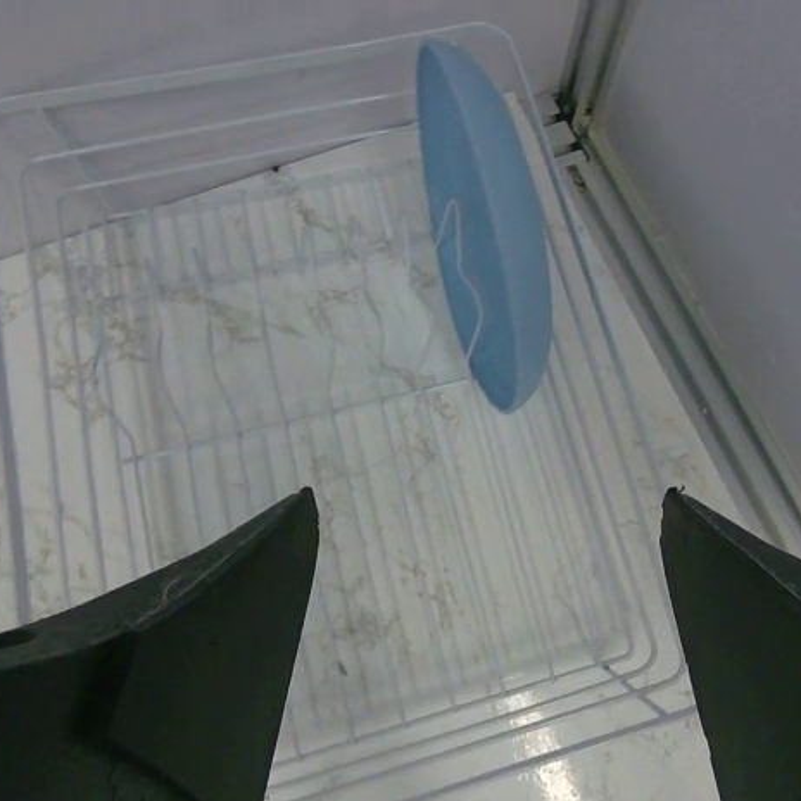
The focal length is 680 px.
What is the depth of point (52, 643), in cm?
7.2
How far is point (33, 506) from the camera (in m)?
0.418
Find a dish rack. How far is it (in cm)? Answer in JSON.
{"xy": [190, 520], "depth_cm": 42.4}
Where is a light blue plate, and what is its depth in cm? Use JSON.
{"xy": [485, 242], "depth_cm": 30.3}
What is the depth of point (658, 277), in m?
0.511
